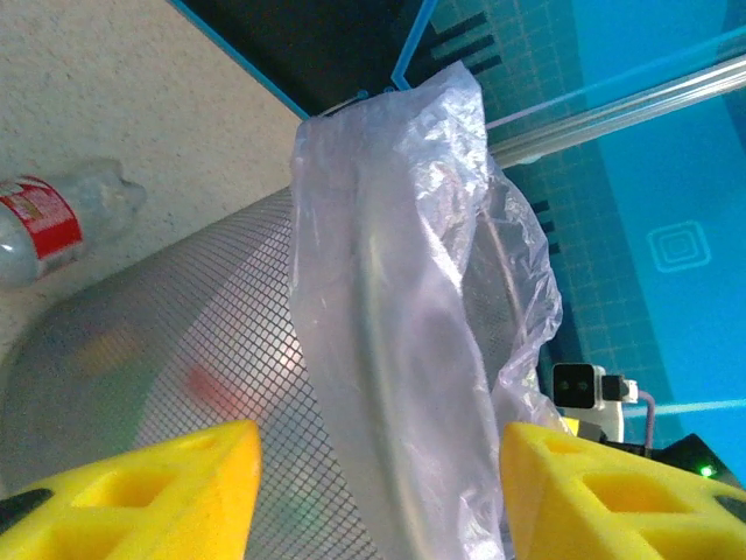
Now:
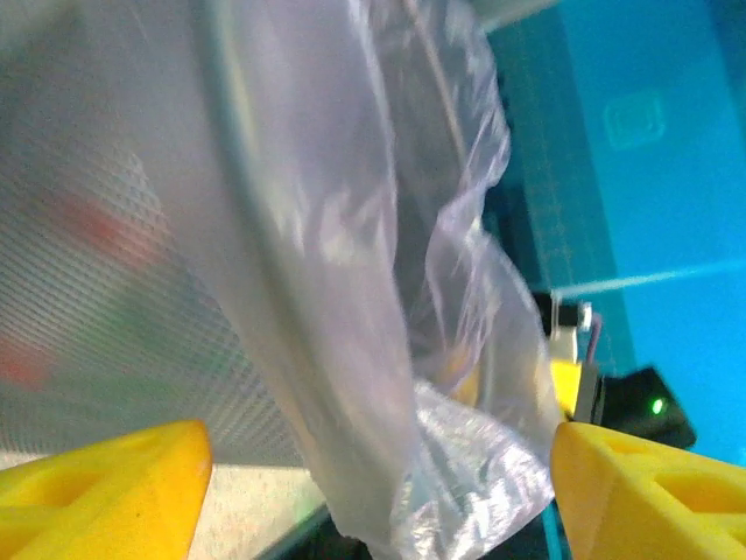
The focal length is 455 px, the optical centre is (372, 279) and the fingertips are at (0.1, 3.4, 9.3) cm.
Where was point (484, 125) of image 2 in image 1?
[539, 290]
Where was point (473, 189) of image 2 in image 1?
[530, 347]
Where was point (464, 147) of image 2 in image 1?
[521, 306]
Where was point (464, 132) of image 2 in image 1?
[520, 293]
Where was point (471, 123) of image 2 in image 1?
[527, 286]
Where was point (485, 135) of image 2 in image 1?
[540, 297]
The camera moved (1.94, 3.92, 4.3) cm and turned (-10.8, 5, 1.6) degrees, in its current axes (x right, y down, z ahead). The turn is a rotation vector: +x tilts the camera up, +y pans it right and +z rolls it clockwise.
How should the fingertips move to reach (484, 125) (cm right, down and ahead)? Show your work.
Same point in image 1: (539, 290)
Lens distortion: small
With the camera's turn undone = (539, 290) rotated by (10.8, -5, -1.6) degrees = (496, 200)
Shift in y = 200 - 125 = 75 px
Pixels from centre = 200 - 279 = -79 px
Depth = (focal length × move down - pixels from centre × move ahead) / shift = (455 × 3.92 - (-79) × 4.3) / 75 = (1783.6 - (-339.7)) / 75 = 2123.3 / 75 = 28.3 cm
Right of the camera = (x - centre x) × depth / focal length = (484 - 372) × 28.3 / 455 = 7.0 cm
Down from the camera = (y - centre y) × depth / focal length = (125 - 279) × 28.3 / 455 = -9.6 cm
Offset = (right, down, depth) - fingertips = (7.0, -9.6, 28.3) - (0.1, 3.4, 9.3) = (6.9, -13.0, 19.0) cm
Is that point where the fingertips would close? no
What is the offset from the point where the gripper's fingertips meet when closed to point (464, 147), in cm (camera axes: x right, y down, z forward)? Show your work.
Same point in image 1: (521, 306)
Lens distortion: small
With the camera's turn undone = (521, 306) rotated by (10.8, -5, -1.6) degrees = (478, 217)
Shift in y = 217 - 147 = 70 px
Pixels from centre = 217 - 279 = -62 px
Depth = (focal length × move down - pixels from centre × move ahead) / shift = (455 × 3.92 - (-62) × 4.3) / 70 = (1783.6 - (-266.6)) / 70 = 2050.2 / 70 = 29.3 cm
Right of the camera = (x - centre x) × depth / focal length = (464 - 372) × 29.3 / 455 = 5.9 cm
Down from the camera = (y - centre y) × depth / focal length = (147 - 279) × 29.3 / 455 = -8.5 cm
Offset = (right, down, depth) - fingertips = (5.9, -8.5, 29.3) - (0.1, 3.4, 9.3) = (5.8, -11.9, 20.0) cm
Is that point where the fingertips would close? no
